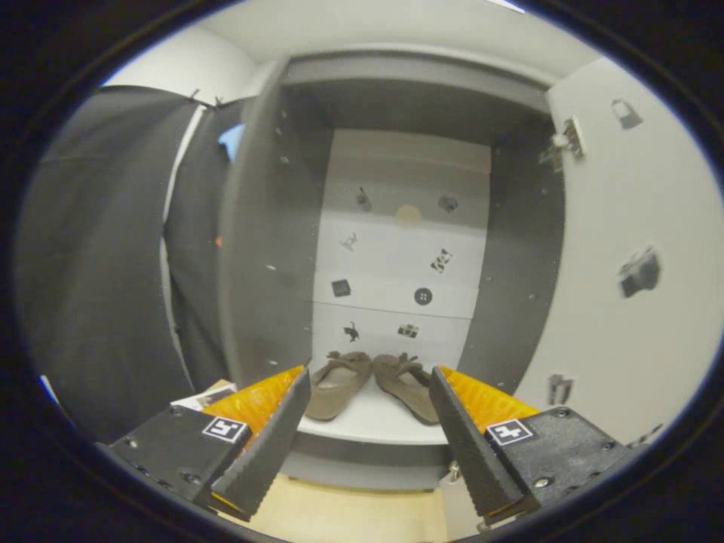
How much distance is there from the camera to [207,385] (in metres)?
0.876

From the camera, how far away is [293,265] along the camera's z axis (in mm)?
398

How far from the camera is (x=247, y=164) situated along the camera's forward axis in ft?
0.730

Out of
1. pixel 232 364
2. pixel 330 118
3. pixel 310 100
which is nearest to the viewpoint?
pixel 232 364

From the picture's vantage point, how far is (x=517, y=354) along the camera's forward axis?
0.914ft

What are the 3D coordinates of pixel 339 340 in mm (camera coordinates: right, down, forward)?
(-52, 180, 543)

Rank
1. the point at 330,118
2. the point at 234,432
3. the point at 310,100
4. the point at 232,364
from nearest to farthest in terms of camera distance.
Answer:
the point at 234,432 → the point at 232,364 → the point at 310,100 → the point at 330,118

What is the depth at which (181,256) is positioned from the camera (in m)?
0.801

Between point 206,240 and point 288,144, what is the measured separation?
2.275 feet

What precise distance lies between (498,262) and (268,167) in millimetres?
415

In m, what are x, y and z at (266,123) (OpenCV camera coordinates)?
(-0.116, -0.206, 0.230)

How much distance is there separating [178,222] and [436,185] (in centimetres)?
95.1

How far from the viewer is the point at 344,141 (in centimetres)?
49.2

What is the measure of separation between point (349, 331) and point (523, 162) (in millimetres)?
524

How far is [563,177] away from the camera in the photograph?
0.677ft

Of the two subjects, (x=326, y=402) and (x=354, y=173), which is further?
(x=354, y=173)

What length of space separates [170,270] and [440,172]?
41.64 inches

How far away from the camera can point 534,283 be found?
0.912ft

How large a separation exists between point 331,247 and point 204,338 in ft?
2.510

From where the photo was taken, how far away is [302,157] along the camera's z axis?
0.356 metres

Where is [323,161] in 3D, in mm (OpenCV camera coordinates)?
(-79, -261, 457)

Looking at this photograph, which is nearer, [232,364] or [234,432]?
[234,432]

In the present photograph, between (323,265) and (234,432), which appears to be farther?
(323,265)
